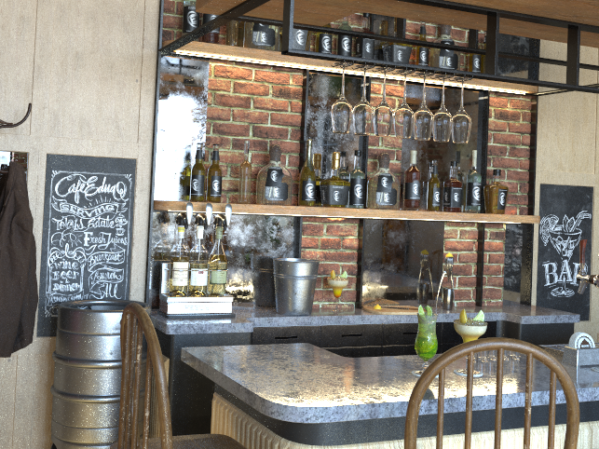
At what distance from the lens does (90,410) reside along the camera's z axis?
126 inches

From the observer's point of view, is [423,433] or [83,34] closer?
[423,433]

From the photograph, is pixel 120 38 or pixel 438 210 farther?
pixel 438 210

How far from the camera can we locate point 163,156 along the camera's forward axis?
3652 millimetres

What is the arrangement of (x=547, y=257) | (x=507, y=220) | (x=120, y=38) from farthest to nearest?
(x=547, y=257) → (x=507, y=220) → (x=120, y=38)

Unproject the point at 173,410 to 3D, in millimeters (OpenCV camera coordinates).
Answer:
(-503, 744, 3349)

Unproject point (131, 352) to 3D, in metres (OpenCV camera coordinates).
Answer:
(-0.45, 0.35, 2.25)

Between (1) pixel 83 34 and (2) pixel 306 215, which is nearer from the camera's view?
(1) pixel 83 34

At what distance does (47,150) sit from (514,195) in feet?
8.14

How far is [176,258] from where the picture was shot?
352 cm

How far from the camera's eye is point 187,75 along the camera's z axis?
3680mm

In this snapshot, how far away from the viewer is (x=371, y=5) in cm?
262

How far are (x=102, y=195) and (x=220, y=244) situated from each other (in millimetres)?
556

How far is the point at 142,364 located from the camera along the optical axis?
3312mm

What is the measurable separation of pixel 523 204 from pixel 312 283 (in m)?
1.46

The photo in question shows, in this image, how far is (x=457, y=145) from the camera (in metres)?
4.32

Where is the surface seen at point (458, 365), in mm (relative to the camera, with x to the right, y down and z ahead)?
(521, 459, 2722)

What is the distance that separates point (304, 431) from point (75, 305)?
152 cm

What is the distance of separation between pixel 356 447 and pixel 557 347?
3.72 ft

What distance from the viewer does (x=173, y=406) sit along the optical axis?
11.0 ft

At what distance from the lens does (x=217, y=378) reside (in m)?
2.47

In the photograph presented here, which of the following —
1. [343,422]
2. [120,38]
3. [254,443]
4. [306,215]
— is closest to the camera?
[343,422]

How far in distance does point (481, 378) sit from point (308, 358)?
1.84ft
